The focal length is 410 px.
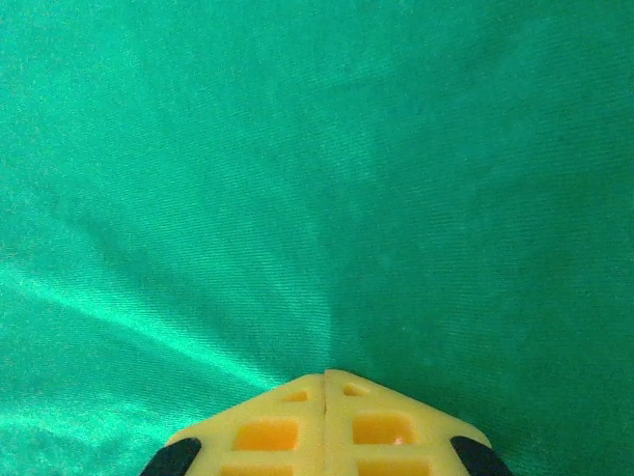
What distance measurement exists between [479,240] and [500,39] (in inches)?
1.38

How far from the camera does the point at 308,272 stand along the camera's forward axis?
0.093 metres

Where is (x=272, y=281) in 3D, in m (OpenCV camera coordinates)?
(-0.011, 0.011, 0.098)

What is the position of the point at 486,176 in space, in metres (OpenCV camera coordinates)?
(0.031, -0.011, 0.073)

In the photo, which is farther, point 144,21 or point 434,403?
point 144,21

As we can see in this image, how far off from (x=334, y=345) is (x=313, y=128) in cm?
4.9

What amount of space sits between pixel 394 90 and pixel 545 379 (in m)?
0.061

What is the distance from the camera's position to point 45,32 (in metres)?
0.133

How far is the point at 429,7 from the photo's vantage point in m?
0.075

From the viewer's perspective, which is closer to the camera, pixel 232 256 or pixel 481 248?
pixel 481 248

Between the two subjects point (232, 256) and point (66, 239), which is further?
point (66, 239)

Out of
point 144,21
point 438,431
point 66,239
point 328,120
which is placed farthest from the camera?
point 66,239

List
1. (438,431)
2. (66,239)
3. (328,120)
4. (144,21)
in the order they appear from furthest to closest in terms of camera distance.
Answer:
1. (66,239)
2. (144,21)
3. (328,120)
4. (438,431)

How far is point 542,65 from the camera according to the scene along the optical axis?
0.219 feet

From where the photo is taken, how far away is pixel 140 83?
4.48 inches

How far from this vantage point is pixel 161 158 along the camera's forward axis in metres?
0.113

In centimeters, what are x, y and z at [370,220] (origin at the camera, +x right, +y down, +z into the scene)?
(1.1, -0.4, 8.4)

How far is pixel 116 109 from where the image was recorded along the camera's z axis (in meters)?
0.120

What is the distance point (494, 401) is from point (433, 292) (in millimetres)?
24

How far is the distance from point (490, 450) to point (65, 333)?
143mm

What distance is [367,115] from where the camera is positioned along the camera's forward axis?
0.083 metres

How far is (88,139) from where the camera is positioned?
5.02 inches

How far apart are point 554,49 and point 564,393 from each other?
2.32 inches
